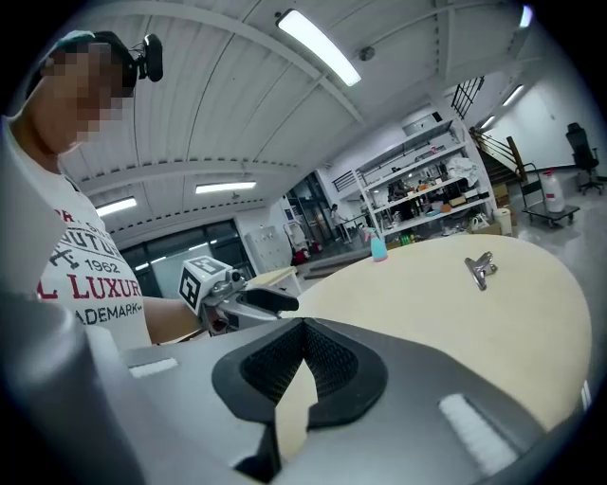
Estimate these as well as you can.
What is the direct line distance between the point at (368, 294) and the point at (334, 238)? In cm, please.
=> 466.8 centimeters.
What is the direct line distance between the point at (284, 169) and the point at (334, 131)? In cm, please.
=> 135.6 centimeters.
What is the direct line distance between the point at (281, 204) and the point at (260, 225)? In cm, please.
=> 120.5 centimeters.
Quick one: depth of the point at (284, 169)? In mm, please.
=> 3043 millimeters.
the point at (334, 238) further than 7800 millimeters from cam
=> No.
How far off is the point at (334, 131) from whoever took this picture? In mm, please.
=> 2424 millimeters.
